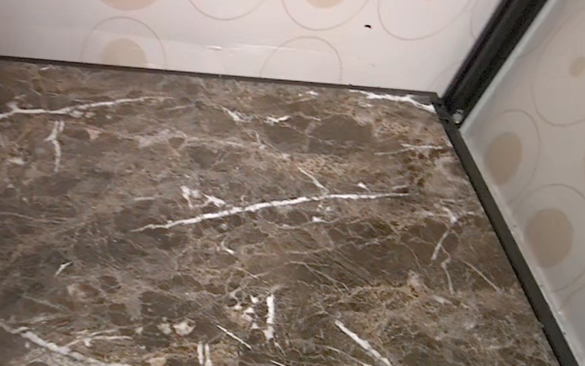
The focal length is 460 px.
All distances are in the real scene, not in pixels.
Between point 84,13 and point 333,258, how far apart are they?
384mm

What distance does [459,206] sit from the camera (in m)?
0.515

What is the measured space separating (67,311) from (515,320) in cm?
37.0

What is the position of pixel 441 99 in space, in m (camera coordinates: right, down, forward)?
(0.180, -0.093, 0.680)

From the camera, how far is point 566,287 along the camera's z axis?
0.520m

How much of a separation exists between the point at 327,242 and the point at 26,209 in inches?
10.63

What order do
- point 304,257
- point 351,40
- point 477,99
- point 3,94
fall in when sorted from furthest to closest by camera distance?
point 477,99 → point 351,40 → point 3,94 → point 304,257

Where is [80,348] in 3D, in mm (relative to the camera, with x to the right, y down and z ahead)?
(-151, 111, 296)

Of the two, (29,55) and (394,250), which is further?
(29,55)

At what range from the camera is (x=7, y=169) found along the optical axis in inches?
15.14

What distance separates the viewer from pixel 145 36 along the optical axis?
0.558m

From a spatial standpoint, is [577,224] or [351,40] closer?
[577,224]

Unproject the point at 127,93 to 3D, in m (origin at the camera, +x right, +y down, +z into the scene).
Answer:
(-0.183, -0.093, 0.503)

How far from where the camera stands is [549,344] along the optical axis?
1.398ft

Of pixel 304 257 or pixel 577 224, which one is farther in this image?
pixel 577 224

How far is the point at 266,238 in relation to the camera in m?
0.416

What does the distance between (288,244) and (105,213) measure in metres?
0.165

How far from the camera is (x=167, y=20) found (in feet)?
1.814

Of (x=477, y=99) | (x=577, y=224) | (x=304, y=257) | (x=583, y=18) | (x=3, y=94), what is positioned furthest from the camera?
(x=477, y=99)

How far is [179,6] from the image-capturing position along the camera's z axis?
54.6cm

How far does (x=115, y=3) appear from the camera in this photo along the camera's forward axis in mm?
527

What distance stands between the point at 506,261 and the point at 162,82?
387 millimetres

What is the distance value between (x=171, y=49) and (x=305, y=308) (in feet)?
1.163
